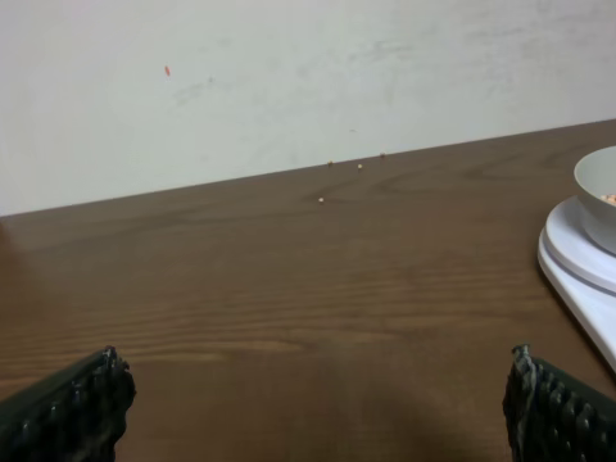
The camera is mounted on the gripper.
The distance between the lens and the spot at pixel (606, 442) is 6.7 cm.
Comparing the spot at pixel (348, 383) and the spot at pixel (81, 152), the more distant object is the spot at pixel (81, 152).
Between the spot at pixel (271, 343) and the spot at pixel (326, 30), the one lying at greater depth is the spot at pixel (326, 30).
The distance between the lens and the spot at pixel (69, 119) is 58.4 cm.
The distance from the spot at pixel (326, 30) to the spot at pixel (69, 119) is 37.1 cm.
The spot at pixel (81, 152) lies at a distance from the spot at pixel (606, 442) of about 67.4 cm.
